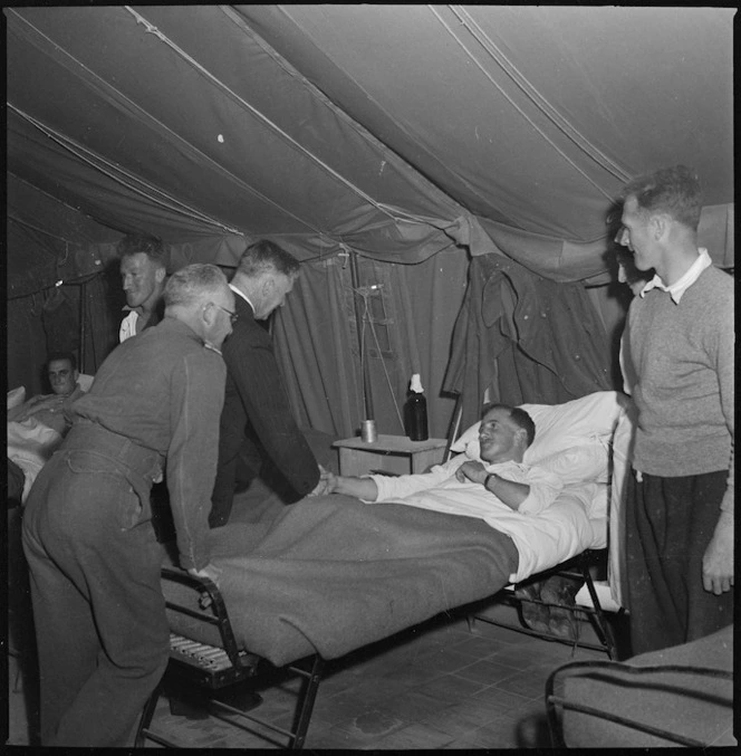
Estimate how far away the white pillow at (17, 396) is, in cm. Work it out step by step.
Opposite edges: (24, 387), (7, 410)
Actual size: about 24.5 cm
Size in pixels = sqrt((24 - 7)^2 + (410 - 387)^2) = 29 px
Focal length: about 780 px
Depth = focal length * actual size / size in pixels = 780 * 24.5 / 29 = 659.0 cm
